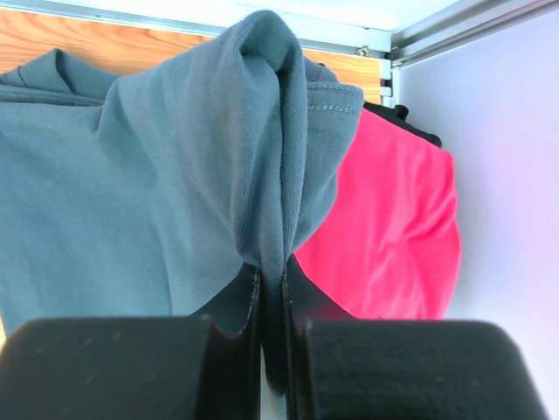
sensor-to-point (x=392, y=277) distance: 28.0 centimetres.
closer to viewer point (x=525, y=48) vs point (x=65, y=60): Point (x=65, y=60).
Distance (point (x=555, y=318), point (x=65, y=60)): 41.9 centimetres.
more distant of point (x=105, y=280) / point (x=205, y=227): Point (x=105, y=280).
point (x=558, y=122) to point (x=105, y=280) dist: 35.1 centimetres.
range to point (x=555, y=318): 28.1 centimetres.
point (x=558, y=122) observed depth: 26.9 centimetres.
